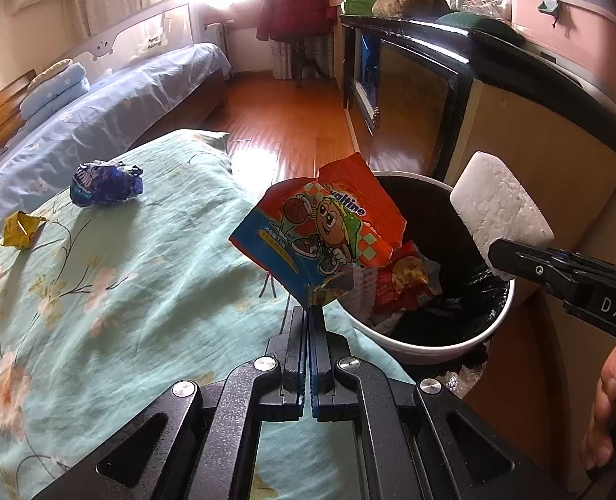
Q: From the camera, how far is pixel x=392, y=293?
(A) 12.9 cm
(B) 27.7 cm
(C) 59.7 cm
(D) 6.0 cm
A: (B) 27.7 cm
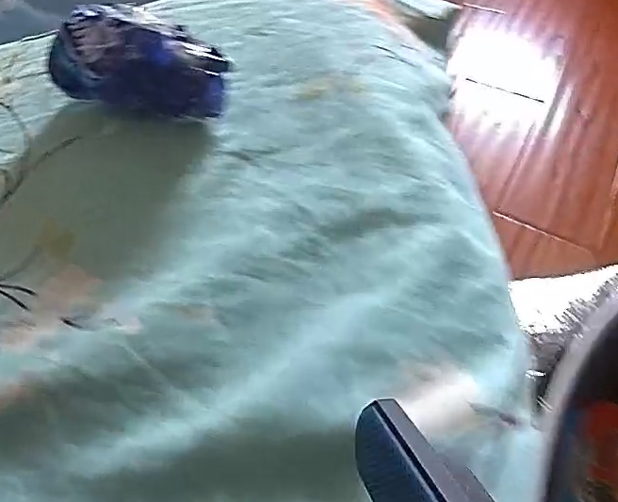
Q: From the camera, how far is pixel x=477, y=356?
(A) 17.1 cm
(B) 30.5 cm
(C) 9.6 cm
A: (A) 17.1 cm
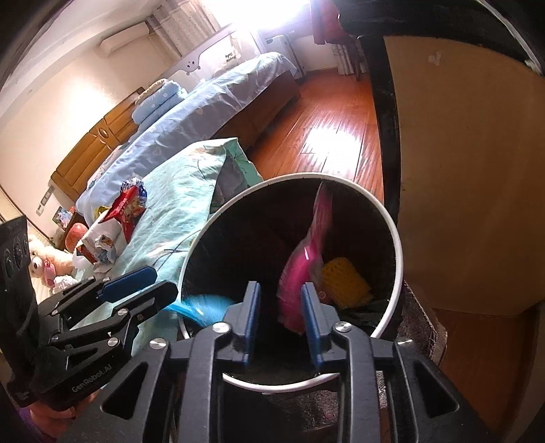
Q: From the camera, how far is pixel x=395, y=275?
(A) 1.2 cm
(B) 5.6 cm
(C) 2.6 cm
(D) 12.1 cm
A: (D) 12.1 cm
